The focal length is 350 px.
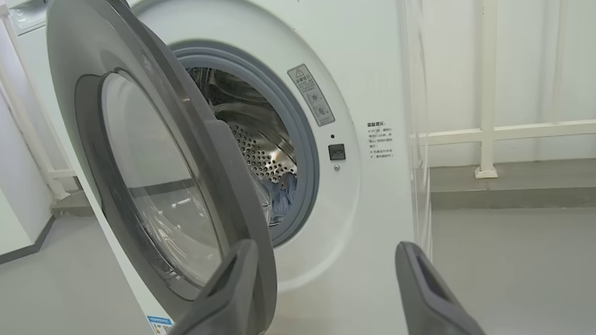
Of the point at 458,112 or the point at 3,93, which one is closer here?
the point at 458,112

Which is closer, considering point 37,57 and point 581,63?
point 37,57

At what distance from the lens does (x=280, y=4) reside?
0.40 m

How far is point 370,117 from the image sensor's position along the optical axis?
1.343 ft

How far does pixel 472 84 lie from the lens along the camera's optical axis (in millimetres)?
1046

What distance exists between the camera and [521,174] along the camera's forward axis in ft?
3.64

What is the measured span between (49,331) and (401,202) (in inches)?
41.22

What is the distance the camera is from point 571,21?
94.8cm

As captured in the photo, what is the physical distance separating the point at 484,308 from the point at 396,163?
20.00 inches

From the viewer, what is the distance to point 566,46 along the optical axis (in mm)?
971

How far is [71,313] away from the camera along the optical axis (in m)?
1.01

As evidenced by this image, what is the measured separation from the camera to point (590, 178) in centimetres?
100.5

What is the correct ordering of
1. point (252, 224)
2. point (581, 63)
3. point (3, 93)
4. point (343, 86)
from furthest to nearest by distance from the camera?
point (3, 93)
point (581, 63)
point (343, 86)
point (252, 224)

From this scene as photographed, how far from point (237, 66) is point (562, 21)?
98.8 centimetres

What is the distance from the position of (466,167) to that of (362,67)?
35.84 inches

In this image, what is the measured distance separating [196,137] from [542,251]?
3.115 ft

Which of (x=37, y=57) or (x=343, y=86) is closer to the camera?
(x=343, y=86)

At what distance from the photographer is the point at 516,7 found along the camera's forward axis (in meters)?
0.99

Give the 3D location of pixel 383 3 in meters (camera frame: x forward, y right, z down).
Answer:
(0.364, 0.087, -0.167)

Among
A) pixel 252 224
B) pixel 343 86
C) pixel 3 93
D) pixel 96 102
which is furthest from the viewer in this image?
pixel 3 93

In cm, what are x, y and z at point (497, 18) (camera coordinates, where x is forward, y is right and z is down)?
(91.7, 52.7, -39.3)

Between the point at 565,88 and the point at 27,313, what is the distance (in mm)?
1762

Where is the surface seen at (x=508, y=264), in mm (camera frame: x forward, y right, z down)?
(832, 527, 243)
